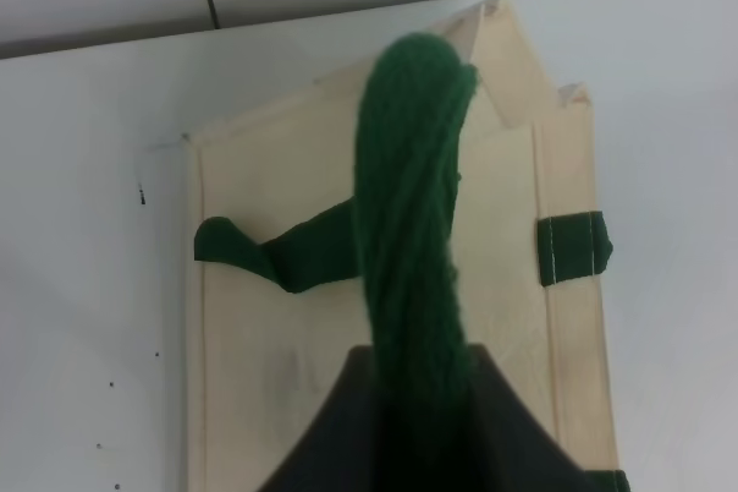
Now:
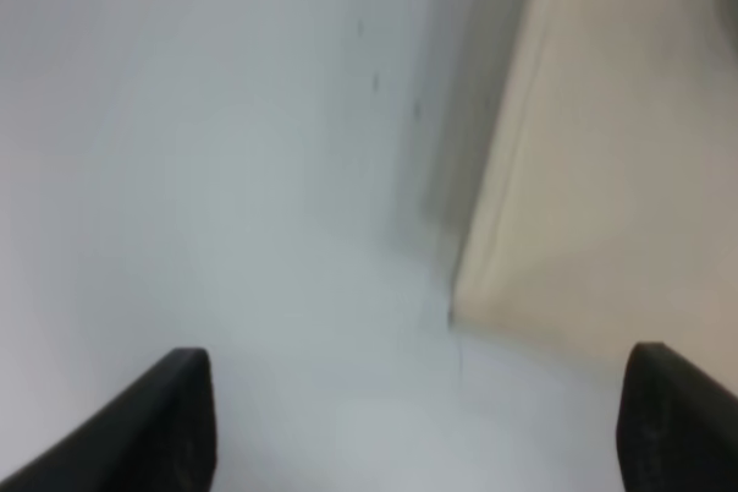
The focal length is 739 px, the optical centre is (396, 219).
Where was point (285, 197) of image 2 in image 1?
out of view
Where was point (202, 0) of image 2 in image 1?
out of view
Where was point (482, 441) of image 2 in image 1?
out of view
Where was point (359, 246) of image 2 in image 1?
out of view
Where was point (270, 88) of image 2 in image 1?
out of view
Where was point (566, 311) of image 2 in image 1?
out of view
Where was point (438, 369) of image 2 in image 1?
out of view
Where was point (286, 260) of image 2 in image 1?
out of view
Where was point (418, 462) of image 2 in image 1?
out of view
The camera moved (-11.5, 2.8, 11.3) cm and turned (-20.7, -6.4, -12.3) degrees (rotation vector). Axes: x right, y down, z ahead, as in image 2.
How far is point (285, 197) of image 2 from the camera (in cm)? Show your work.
Same point in image 1: out of view, so can't triangulate
Depth ≈ 37.0 cm
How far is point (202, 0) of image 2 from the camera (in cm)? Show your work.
Same point in image 1: out of view, so can't triangulate
Depth ≈ 35.3 cm
